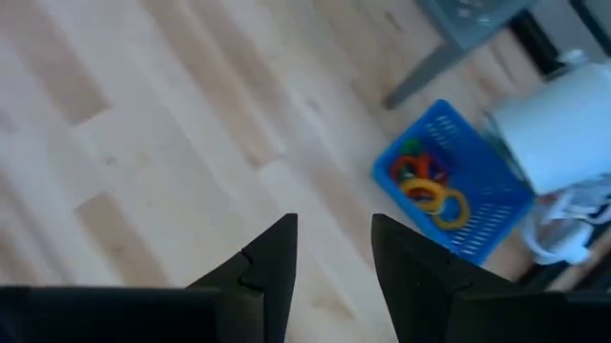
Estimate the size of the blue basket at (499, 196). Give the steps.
Real span ≈ 15.2 cm
Edge pixels: (403, 133), (502, 237)
Span in pixels = sqrt((502 - 403)^2 + (237 - 133)^2) = 144 px
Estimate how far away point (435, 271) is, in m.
0.065
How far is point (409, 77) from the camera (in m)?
0.314
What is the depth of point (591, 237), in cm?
35.2
